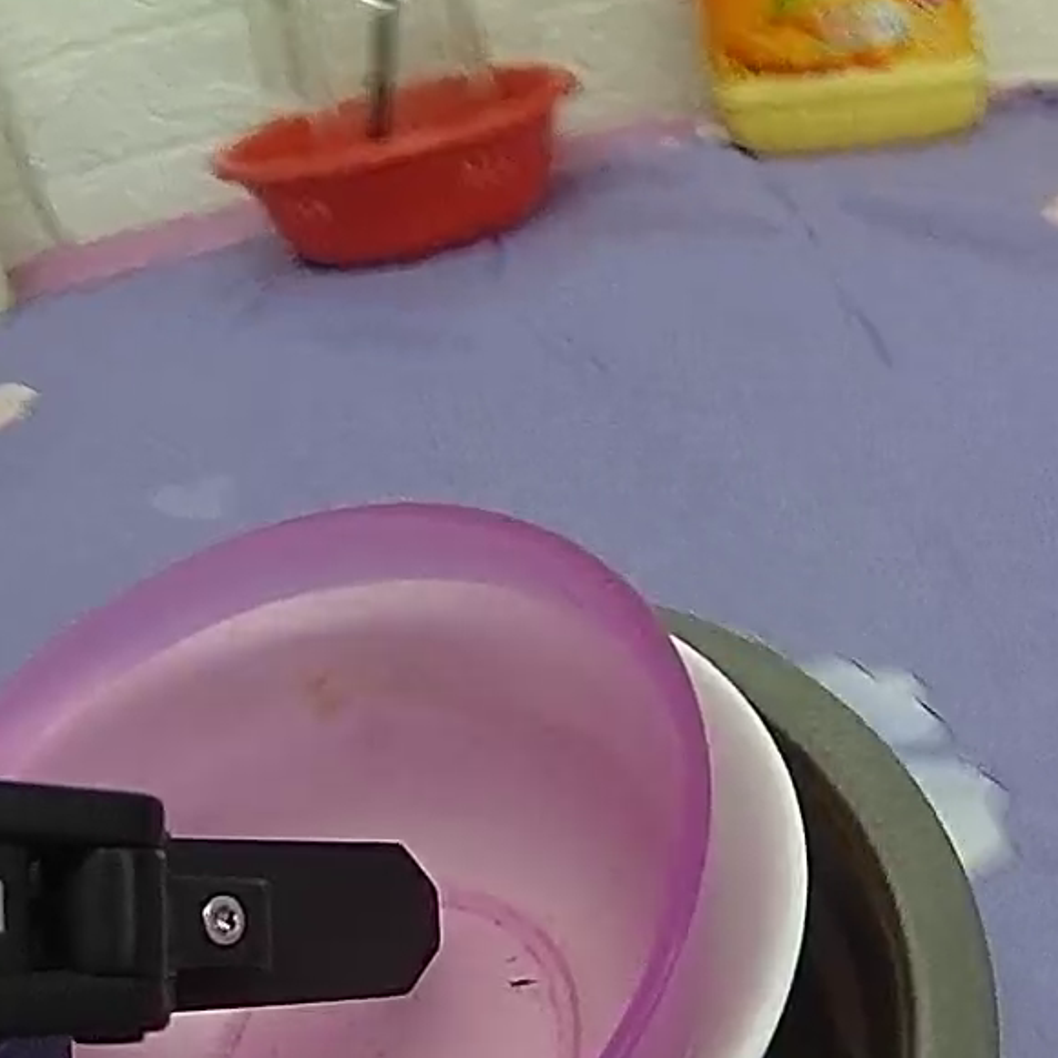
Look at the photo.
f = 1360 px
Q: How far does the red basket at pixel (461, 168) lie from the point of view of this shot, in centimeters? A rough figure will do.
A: 59 centimeters
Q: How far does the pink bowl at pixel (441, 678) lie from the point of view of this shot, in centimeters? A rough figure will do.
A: 15 centimeters
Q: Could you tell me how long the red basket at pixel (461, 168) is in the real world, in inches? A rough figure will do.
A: 6 inches
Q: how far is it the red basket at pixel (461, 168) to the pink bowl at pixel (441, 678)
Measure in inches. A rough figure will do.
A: 20 inches
